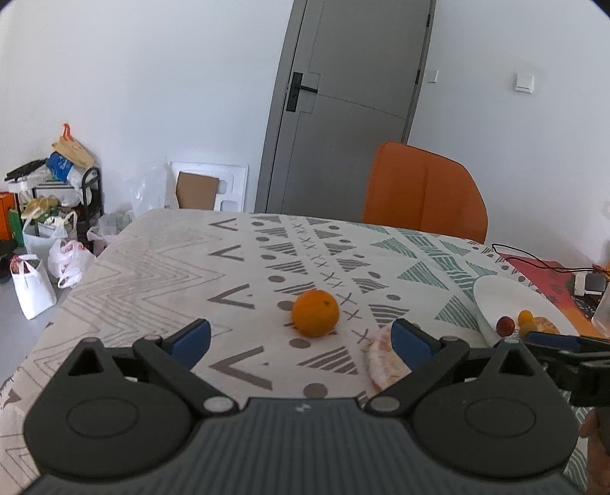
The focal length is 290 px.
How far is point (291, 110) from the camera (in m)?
1.435
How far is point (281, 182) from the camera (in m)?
1.635
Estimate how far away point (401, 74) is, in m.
1.423
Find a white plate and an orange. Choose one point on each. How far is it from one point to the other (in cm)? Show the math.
White plate: at (498, 296), depth ≈ 32.4 cm
Orange: at (314, 308), depth ≈ 23.1 cm
Gap across the image ≈ 26.2 cm
Depth gap = 32.4 − 23.1 = 9.3 cm
Distance = √(gap across the image² + depth gap²) = √(26.2² + 9.3²) = 27.8 cm
